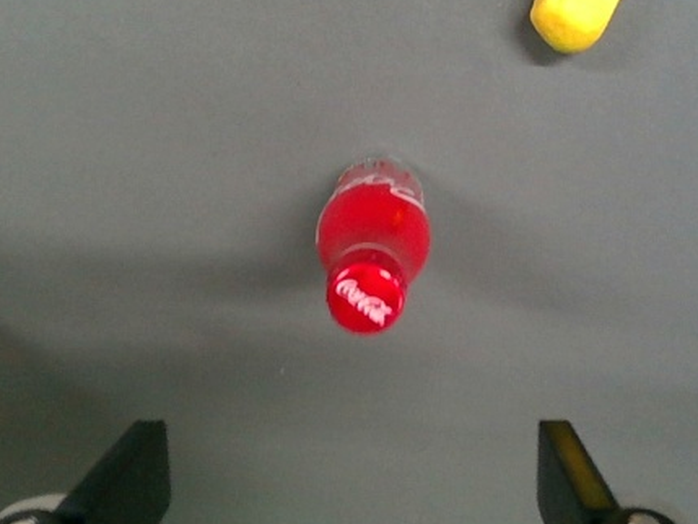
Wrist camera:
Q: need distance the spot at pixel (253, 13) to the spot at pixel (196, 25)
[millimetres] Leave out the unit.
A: 34
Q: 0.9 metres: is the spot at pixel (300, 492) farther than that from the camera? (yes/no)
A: no
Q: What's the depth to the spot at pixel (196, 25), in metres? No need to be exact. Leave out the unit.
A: 0.36
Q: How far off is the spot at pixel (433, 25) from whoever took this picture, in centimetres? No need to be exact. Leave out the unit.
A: 36
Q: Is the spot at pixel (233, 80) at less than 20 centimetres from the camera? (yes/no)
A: no
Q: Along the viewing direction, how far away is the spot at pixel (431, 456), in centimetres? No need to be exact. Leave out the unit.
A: 44
